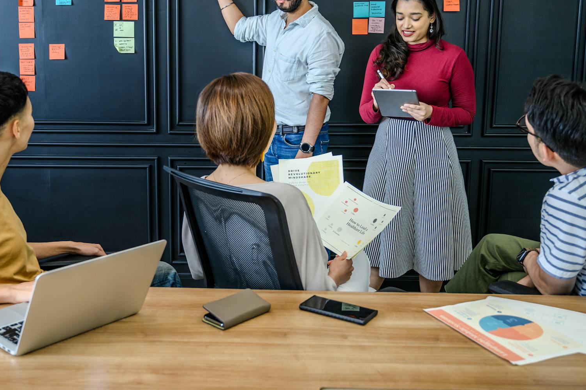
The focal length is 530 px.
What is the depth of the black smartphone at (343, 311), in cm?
113.7
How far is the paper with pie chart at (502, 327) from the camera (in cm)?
106.2
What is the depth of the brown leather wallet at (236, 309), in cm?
111.8
